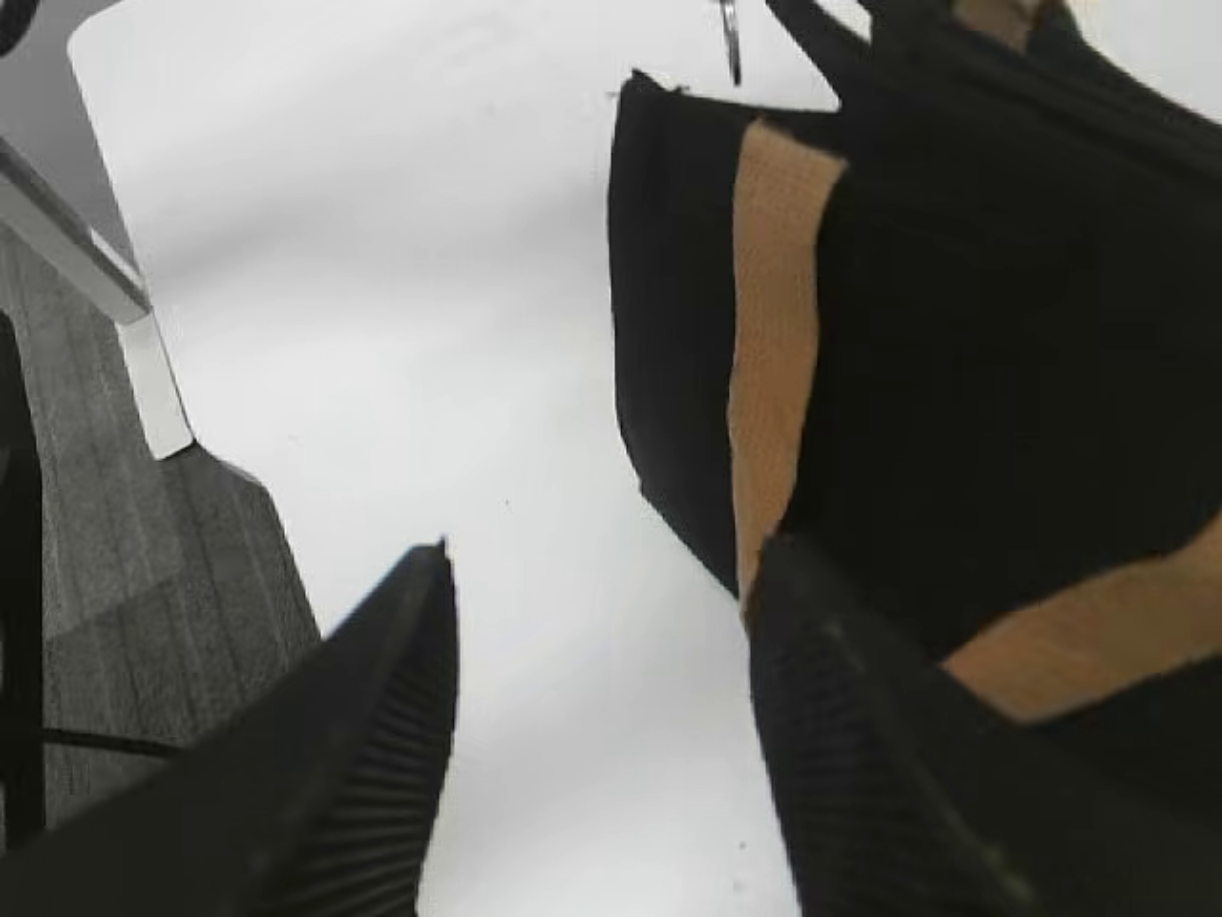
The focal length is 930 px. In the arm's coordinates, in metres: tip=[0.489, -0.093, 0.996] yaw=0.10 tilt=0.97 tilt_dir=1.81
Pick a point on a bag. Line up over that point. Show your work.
Bag: at (995, 304)
Where the gripper would land: (723, 838)
Offset right in the picture ≈ 0.080 m
Offset up in the picture ≈ 0.094 m
Picture right, in the arm's axes = (cos(yaw), sin(yaw)) = (cos(0.10), sin(0.10)) = (0.995, 0.100)
Picture up, in the arm's axes = (-sin(yaw), cos(yaw)) = (-0.100, 0.995)
Move = offset right × picture right + offset up × picture up = 0.080 × (0.995, 0.100) + 0.094 × (-0.100, 0.995) = (0.070, 0.102) m
New position = tip + move = (0.489, -0.093) + (0.070, 0.102) = (0.559, 0.009) m
Distance to move = √(0.070² + 0.102²) = 0.124 m
Lined up before moving (within 0.02 m)? 0.124 ≥ 0.02, so no
